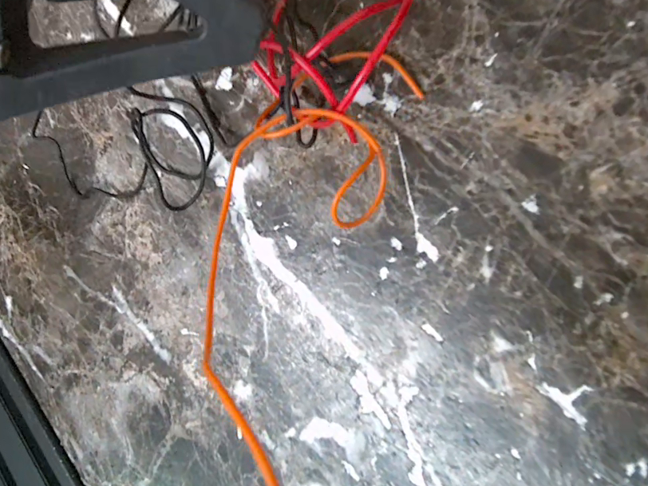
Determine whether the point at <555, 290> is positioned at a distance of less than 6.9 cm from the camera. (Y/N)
N.
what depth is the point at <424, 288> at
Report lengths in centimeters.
18.1 cm.
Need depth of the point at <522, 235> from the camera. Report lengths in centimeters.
16.7 cm.
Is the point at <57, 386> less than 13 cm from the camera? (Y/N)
N.
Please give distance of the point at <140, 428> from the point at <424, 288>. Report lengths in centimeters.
14.7 cm.
